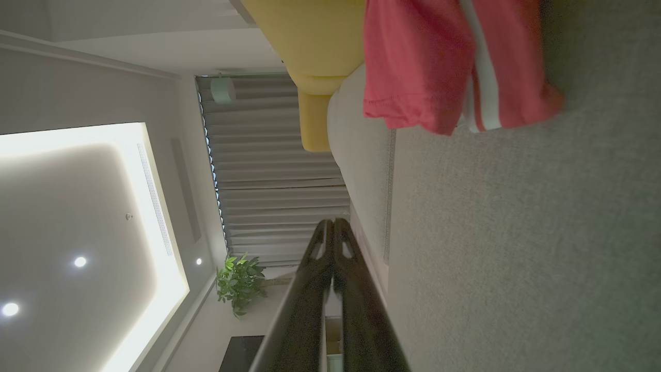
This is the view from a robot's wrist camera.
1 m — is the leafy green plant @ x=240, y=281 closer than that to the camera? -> No
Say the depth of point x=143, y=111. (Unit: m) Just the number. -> 2.70
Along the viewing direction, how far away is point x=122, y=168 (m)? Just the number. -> 2.57
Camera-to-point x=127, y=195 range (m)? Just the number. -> 2.67
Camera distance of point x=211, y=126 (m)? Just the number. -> 3.56
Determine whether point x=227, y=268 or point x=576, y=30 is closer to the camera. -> point x=576, y=30
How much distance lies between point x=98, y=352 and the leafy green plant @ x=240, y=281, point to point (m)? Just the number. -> 1.53
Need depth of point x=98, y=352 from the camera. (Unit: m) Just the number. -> 2.24
